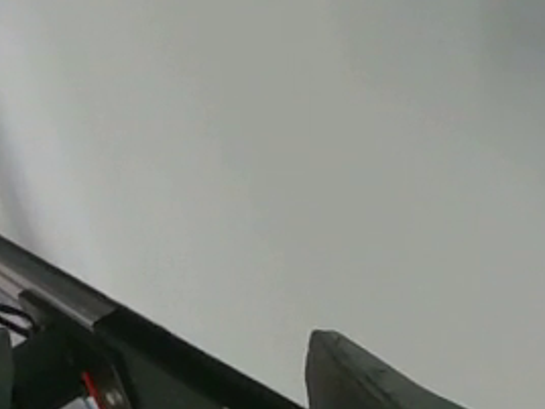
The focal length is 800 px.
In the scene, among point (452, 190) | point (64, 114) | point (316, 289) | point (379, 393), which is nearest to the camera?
point (379, 393)

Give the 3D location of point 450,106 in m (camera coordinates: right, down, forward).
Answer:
(0.050, -0.027, 0.228)

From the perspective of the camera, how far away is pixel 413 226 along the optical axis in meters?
0.26

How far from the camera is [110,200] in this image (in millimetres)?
446

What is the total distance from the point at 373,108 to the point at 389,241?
0.05 meters

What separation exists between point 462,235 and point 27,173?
1.268ft

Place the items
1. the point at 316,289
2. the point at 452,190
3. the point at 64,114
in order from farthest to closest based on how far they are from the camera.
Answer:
1. the point at 64,114
2. the point at 316,289
3. the point at 452,190

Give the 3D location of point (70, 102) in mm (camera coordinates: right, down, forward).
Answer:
(-114, -56, 430)

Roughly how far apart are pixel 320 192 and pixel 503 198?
7.9 centimetres

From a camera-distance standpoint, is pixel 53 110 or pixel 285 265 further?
pixel 53 110

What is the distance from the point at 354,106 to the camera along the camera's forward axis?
0.26 meters

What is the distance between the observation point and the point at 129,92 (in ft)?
1.21

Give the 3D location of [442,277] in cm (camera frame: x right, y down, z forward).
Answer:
(5.5, 2.5, 26.5)

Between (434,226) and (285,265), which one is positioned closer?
(434,226)

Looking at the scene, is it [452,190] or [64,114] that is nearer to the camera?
[452,190]

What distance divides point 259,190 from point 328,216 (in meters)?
0.04

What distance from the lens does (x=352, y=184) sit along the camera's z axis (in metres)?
0.28

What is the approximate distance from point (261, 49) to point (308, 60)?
2.3 centimetres

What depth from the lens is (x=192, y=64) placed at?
1.032 feet

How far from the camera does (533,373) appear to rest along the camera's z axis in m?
0.25

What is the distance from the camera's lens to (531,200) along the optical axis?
0.22 m

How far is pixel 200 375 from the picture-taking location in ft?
1.47

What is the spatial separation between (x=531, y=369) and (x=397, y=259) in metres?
0.06
